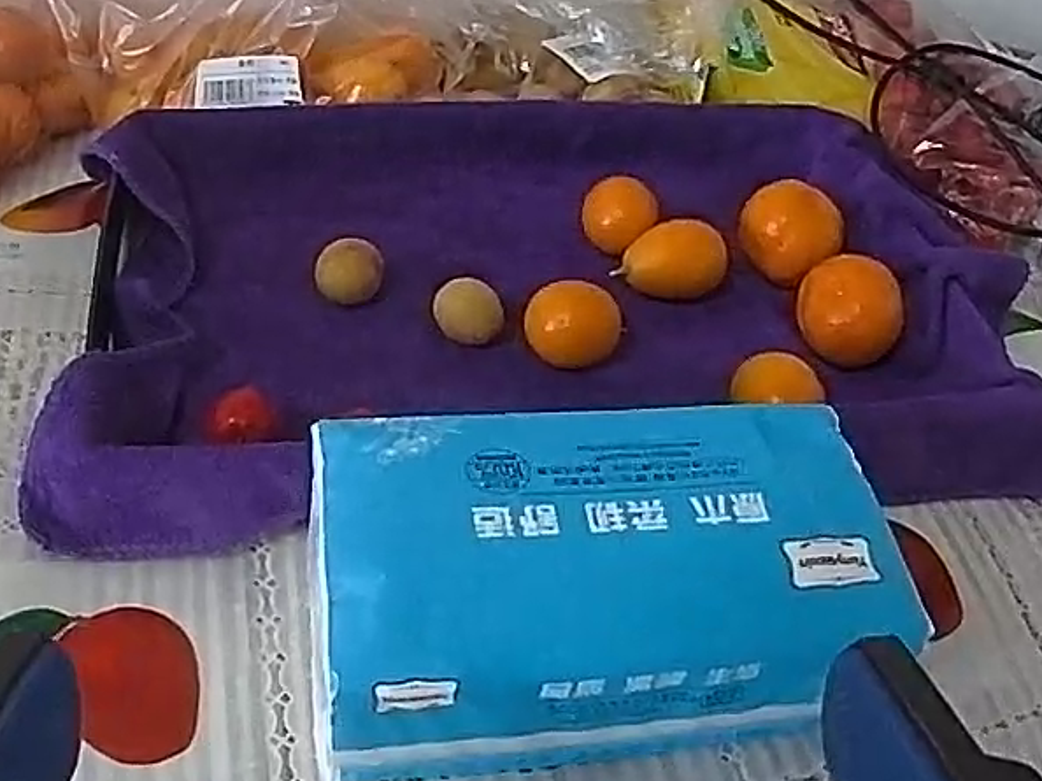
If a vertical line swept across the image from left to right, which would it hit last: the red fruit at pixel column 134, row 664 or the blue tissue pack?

the blue tissue pack

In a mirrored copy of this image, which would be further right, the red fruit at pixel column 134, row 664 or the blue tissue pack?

the red fruit

